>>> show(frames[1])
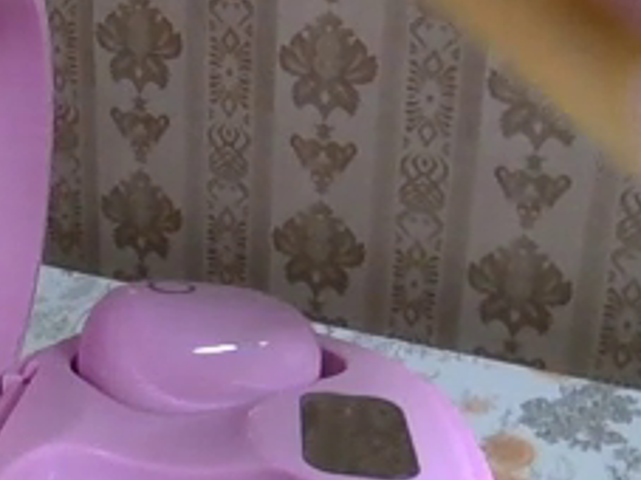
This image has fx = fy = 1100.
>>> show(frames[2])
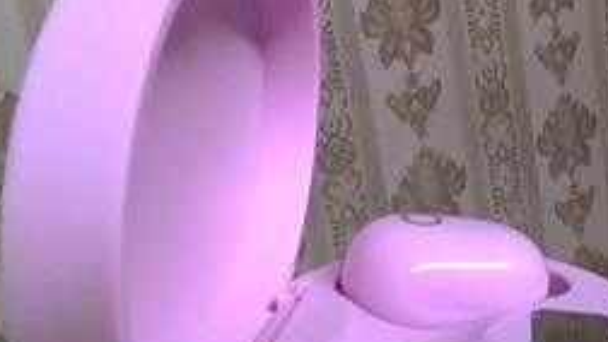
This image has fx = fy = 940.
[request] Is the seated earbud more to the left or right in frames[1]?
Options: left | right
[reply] left
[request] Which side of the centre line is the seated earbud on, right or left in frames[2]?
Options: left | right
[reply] right
